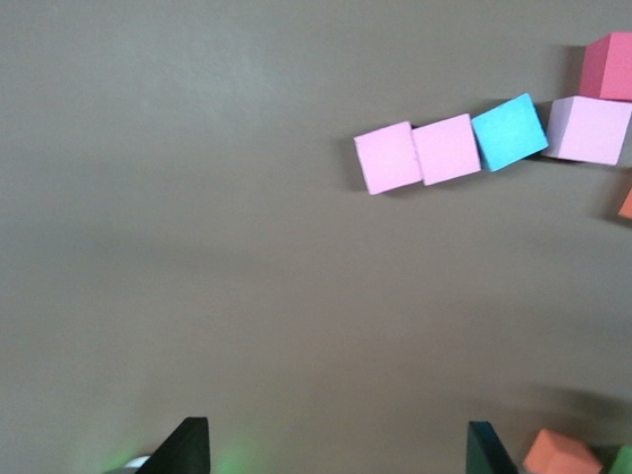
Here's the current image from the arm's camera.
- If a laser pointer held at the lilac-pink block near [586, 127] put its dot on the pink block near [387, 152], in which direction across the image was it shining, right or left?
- left
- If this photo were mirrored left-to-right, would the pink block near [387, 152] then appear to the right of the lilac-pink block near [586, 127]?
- yes
